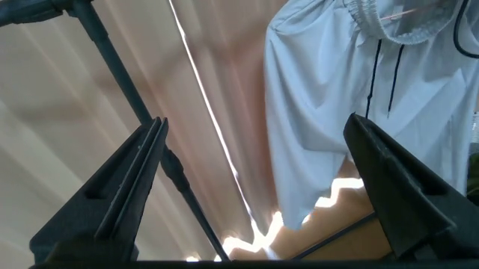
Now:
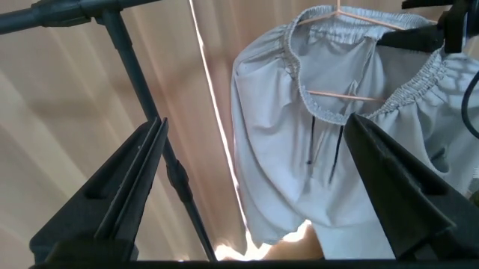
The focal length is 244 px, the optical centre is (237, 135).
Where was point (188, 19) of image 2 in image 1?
[166, 8]
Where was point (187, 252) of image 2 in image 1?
[193, 245]
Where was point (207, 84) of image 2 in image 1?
[193, 74]
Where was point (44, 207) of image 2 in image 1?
[44, 214]
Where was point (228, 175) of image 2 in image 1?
[225, 165]
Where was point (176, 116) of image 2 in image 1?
[166, 111]
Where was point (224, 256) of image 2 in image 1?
[232, 248]
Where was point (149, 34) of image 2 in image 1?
[128, 28]
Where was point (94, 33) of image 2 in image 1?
[71, 31]
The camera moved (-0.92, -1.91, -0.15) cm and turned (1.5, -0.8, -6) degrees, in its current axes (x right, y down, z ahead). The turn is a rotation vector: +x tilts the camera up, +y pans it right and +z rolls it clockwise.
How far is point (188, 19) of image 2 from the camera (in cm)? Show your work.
Match in image 1: (166, 8)
Lens distortion: small
With the camera's turn undone = (166, 8) rotated by (-1.5, 0.8, 6) degrees = (184, 10)
Parallax in y = 10 - 19 = -9 px, too small to triangulate
Estimated depth ≈ 51.0 cm
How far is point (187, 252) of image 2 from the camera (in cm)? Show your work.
Match in image 1: (193, 245)
Lens distortion: small
With the camera's turn undone = (193, 245) rotated by (-1.5, 0.8, 6) degrees = (184, 247)
Parallax in y = 247 - 252 = -5 px, too small to triangulate
Estimated depth ≈ 102.2 cm
